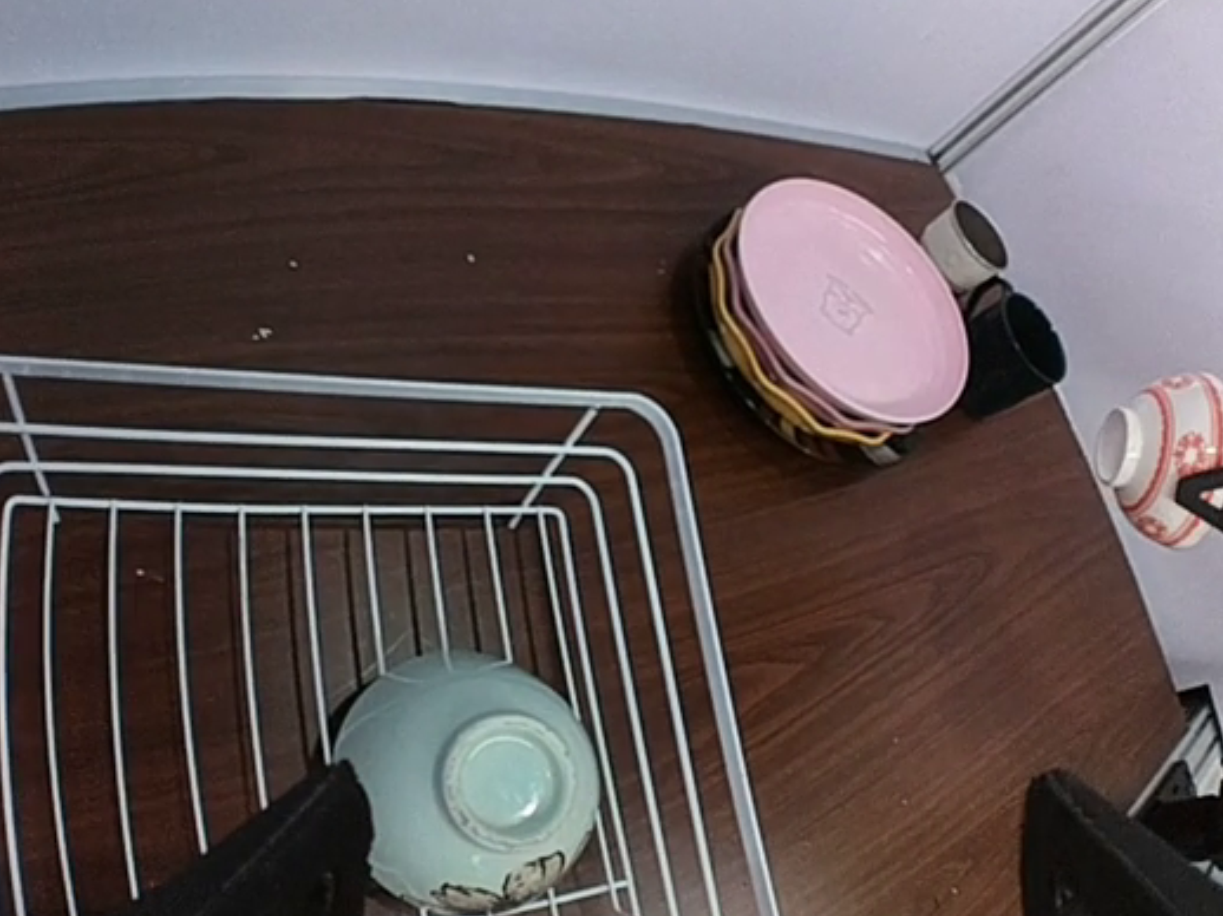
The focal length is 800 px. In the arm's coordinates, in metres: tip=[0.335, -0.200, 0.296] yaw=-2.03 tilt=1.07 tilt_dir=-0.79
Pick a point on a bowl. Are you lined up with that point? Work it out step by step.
Bowl: at (473, 761)
Spot straight below the gripper: (388, 820)
Gap right in the image ≈ 0.026 m
Gap up in the image ≈ 0.026 m
Image right, in the arm's axes = (cos(yaw), sin(yaw)) = (cos(-2.03), sin(-2.03)) = (-0.443, -0.896)
Image up, in the arm's axes = (-sin(yaw), cos(yaw)) = (0.896, -0.443)
Move = gap right · image right + gap up · image up = 0.026 · (-0.443, -0.896) + 0.026 · (0.896, -0.443) = (0.012, -0.035) m
Goal = tip + move = (0.335, -0.200) + (0.012, -0.035) = (0.347, -0.235) m
Distance to move = √(0.012² + (-0.035)²) = 0.037 m
Lined up (within 0.02 m)? 0.037 ≥ 0.02, so no
